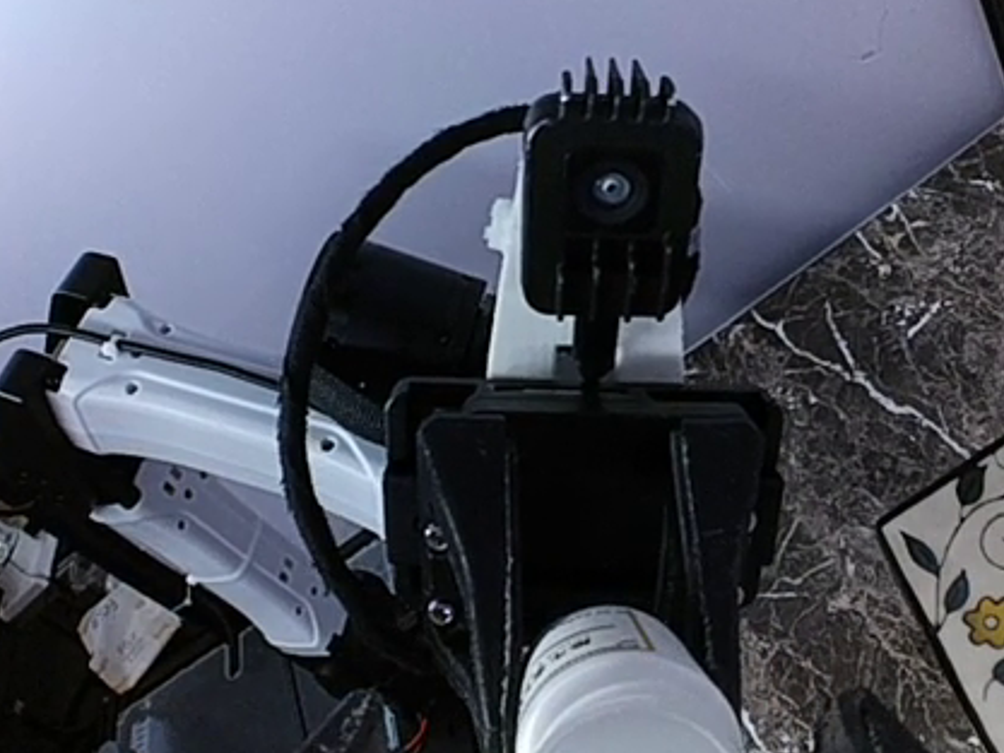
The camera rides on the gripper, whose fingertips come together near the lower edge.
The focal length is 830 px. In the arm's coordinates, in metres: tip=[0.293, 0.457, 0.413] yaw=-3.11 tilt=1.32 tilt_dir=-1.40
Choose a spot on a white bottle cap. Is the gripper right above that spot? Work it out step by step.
White bottle cap: pixel (632, 751)
Going straight down, the gripper lands at: (608, 732)
Gap right in the picture ≈ 0.005 m
Gap up in the picture ≈ -0.004 m
Picture right, in the arm's axes = (cos(yaw), sin(yaw)) = (cos(-3.11), sin(-3.11)) = (-1.000, -0.032)
Picture up, in the arm's axes = (-sin(yaw), cos(yaw)) = (0.032, -1.000)
Move = gap right × picture right + gap up × picture up = 0.005 × (-1.000, -0.032) + (-0.004) × (0.032, -1.000) = (-0.005, 0.004) m
New position = tip + move = (0.293, 0.457) + (-0.005, 0.004) = (0.288, 0.461) m
Length of the move = √((-0.005)² + 0.004²) = 0.006 m
Lined up (within 0.02 m)? 0.006 < 0.02, so yes
